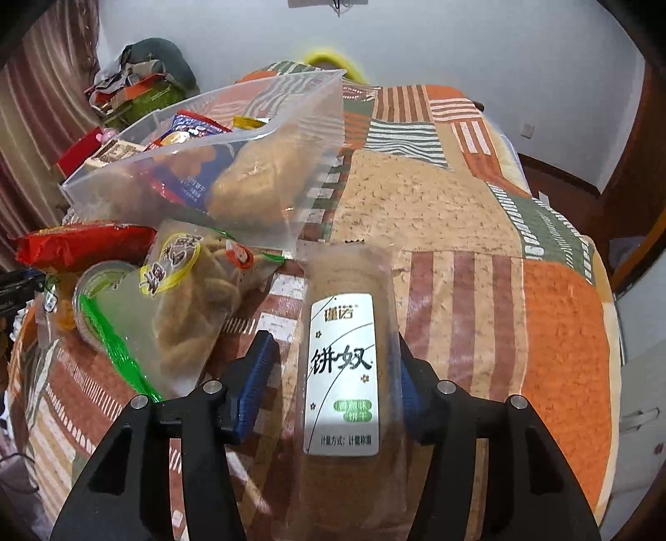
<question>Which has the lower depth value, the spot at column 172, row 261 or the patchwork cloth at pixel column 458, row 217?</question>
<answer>Closer: the spot at column 172, row 261</answer>
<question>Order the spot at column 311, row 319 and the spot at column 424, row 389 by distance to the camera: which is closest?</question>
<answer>The spot at column 424, row 389 is nearer.</answer>
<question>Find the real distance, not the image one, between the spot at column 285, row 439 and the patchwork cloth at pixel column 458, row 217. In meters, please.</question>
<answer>Straight line: 0.154 m.</answer>
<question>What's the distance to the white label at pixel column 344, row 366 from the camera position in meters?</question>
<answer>Around 0.082 m.</answer>
